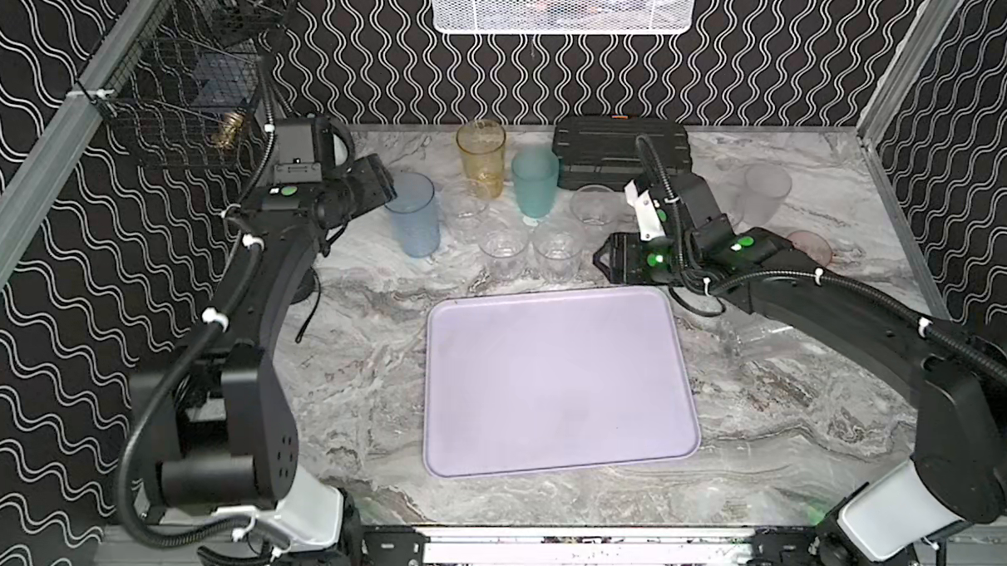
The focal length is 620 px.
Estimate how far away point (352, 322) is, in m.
0.97
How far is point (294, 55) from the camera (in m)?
1.14
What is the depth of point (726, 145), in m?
1.20
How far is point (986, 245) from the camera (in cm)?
92.6
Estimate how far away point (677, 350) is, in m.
0.93
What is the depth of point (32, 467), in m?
0.67
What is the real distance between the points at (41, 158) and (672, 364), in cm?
82.1
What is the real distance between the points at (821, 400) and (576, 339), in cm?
36.4
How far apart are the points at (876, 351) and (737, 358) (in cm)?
41.1
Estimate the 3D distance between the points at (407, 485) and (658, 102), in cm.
80.6
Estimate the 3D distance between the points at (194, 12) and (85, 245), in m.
0.44
